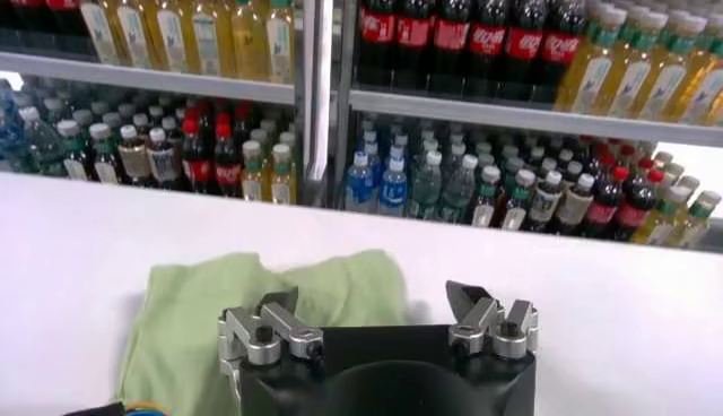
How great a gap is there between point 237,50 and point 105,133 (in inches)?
15.81

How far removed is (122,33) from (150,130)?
0.680ft

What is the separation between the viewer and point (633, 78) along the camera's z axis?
73.6cm

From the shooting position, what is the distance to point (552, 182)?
84.7 cm

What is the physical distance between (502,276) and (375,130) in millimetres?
815

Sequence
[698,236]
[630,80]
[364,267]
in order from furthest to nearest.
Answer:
1. [698,236]
2. [630,80]
3. [364,267]

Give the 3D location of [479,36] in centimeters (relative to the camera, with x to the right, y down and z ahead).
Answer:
(21.9, -33.8, 71.7)

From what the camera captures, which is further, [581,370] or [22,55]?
[22,55]

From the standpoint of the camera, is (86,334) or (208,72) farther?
(208,72)

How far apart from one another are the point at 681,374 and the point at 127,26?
0.965 m

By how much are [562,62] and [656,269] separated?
0.590m

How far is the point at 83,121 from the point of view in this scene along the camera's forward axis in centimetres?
91.0

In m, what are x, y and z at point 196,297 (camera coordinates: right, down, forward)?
(-0.101, 0.051, 0.221)

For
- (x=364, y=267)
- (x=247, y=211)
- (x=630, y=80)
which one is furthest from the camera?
(x=630, y=80)

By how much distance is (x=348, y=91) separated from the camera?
0.749 m

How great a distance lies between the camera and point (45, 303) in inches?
8.24

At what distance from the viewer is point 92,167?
925 mm

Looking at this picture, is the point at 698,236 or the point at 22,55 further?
the point at 698,236

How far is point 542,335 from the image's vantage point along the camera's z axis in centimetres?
22.4

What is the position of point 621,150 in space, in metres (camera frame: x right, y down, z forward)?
(0.651, -0.156, 0.944)

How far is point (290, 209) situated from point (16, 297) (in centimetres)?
17.2

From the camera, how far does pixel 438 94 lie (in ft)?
2.562

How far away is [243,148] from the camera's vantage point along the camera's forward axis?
0.869 metres
